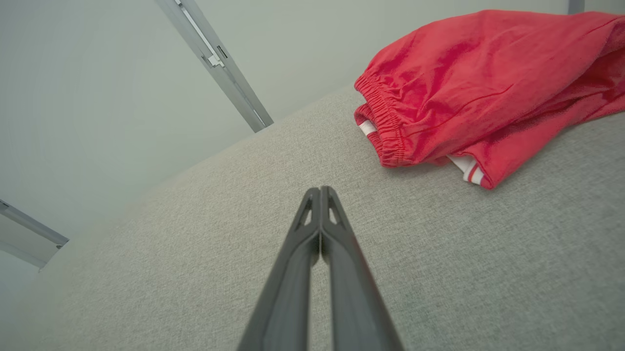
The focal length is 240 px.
whether the point at [442, 95] is farther from the viewer than the point at [231, 168]
(A) Yes
(B) No
(B) No

What distance separates the red garment at [469, 88] from the camera?
(A) 4.9 centimetres
(B) 17.8 centimetres
(C) 9.3 centimetres
(D) 33.7 centimetres
(B) 17.8 centimetres

How far back from the point at [397, 254] is the point at [452, 47] along the optical axis?
(A) 2.0 centimetres
(B) 3.8 centimetres
(B) 3.8 centimetres

Give the depth of the point at [489, 63] relative to the camera.
(A) 18.5 centimetres
(B) 10.5 centimetres
(A) 18.5 centimetres

Report the point-to-point distance between the point at [502, 329] and the red garment at [469, 88].
(A) 5.7 centimetres
(B) 15.8 centimetres
(C) 26.4 centimetres
(D) 9.5 centimetres
(B) 15.8 centimetres

What's the distance from my viewpoint to the point at [502, 329]?
(A) 25.8 centimetres
(B) 11.8 centimetres
(C) 5.4 centimetres
(B) 11.8 centimetres

